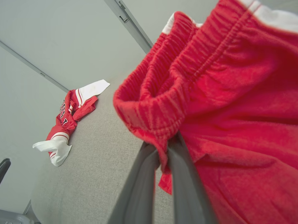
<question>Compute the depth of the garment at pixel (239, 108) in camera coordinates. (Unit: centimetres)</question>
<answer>Around 12.0 centimetres.</answer>
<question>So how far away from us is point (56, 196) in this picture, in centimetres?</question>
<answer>Roughly 35.1 centimetres.</answer>
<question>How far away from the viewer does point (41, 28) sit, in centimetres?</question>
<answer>About 83.0 centimetres.</answer>
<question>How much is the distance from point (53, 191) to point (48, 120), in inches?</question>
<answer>I get 41.8 inches.</answer>
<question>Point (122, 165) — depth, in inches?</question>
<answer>The depth is 9.7 inches.</answer>
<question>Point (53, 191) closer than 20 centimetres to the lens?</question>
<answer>No</answer>
